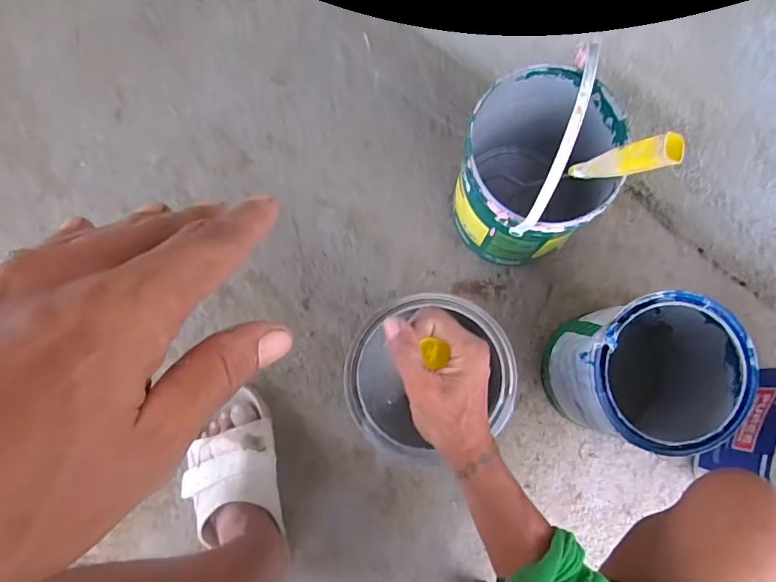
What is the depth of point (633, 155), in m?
0.481
